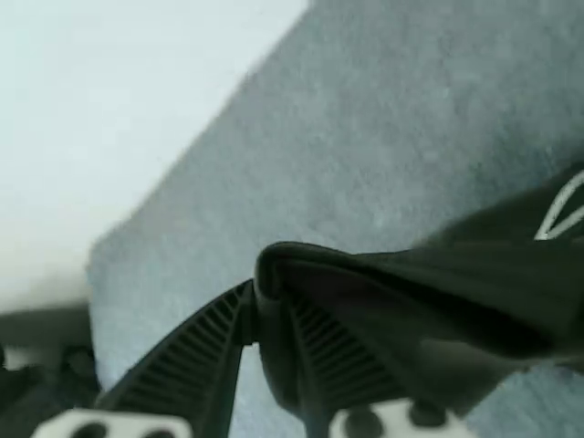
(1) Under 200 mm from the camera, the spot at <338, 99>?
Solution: no
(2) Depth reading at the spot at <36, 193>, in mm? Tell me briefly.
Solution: The depth of the spot at <36, 193> is 501 mm.
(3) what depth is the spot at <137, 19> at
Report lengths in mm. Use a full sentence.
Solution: The distance from the camera to the spot at <137, 19> comes out to 399 mm.
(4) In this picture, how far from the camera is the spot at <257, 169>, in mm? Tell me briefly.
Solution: The scene depth at the spot at <257, 169> is 426 mm.
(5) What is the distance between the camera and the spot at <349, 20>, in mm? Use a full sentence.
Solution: The range from the camera to the spot at <349, 20> is 391 mm.
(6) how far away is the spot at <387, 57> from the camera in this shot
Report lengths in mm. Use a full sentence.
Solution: In this image, the depth of the spot at <387, 57> is roughly 351 mm.
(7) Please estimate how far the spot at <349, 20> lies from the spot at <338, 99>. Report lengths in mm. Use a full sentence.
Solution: The 3D distance between the spot at <349, 20> and the spot at <338, 99> comes to 81 mm.
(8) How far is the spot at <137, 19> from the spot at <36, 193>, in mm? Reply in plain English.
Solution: Straight-line distance, the spot at <137, 19> to the spot at <36, 193>: 249 mm.
